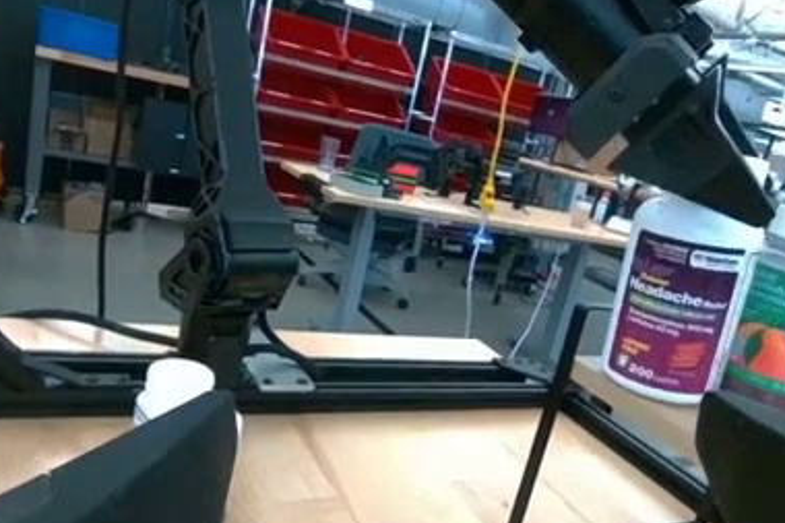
Prompt: the depth at the purple label at (686, 309) in millimetres?
Response: 344

Prompt: how wide is the purple label at (686, 309), more than 30 mm? Answer yes or no.
Response: yes

Prompt: Before I go further, how long is the purple label at (686, 309) in millimetres?
Response: 79

